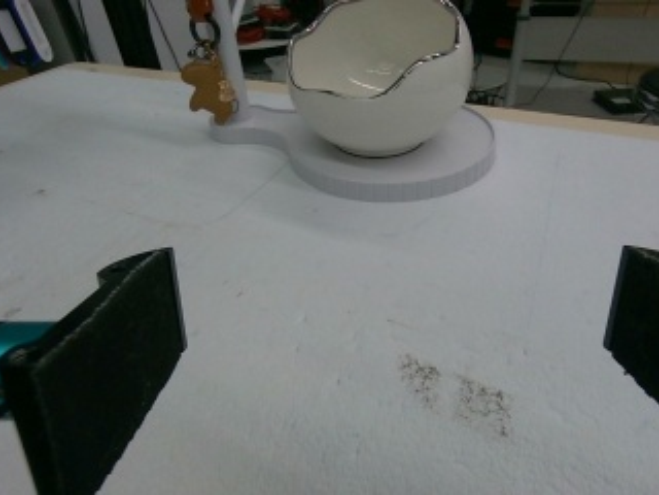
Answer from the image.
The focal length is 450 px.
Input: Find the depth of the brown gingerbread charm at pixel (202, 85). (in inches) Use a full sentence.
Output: From the lens, the brown gingerbread charm at pixel (202, 85) is about 14.8 inches away.
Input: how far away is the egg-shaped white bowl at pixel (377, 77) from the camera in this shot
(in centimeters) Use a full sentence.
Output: Looking through the camera, the egg-shaped white bowl at pixel (377, 77) is about 37.2 centimeters away.
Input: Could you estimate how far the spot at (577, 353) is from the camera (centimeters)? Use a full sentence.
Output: From where the picture was taken, the spot at (577, 353) is about 20.1 centimeters away.
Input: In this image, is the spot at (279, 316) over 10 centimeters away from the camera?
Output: yes
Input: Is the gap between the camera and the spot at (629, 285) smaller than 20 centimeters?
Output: yes
